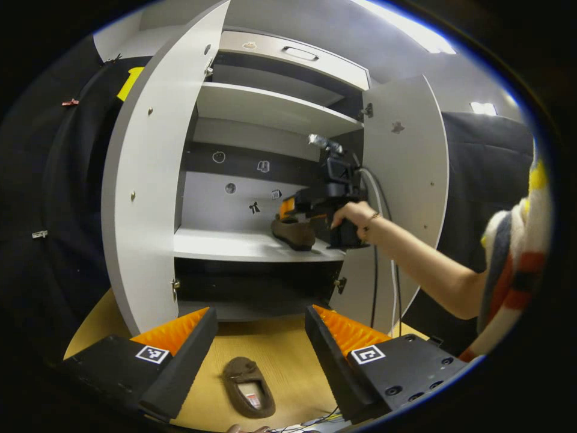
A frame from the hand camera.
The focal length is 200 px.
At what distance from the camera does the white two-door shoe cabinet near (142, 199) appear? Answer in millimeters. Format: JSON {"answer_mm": 174}
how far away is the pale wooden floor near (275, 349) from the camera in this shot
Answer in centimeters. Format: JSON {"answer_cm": 44.6}
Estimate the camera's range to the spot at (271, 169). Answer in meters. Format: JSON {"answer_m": 0.701}
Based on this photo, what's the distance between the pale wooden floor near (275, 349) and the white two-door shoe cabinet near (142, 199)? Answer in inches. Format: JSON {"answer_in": 22.2}
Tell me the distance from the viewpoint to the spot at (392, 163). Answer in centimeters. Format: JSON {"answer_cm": 43.0}
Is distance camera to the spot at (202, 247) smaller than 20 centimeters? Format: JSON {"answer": false}
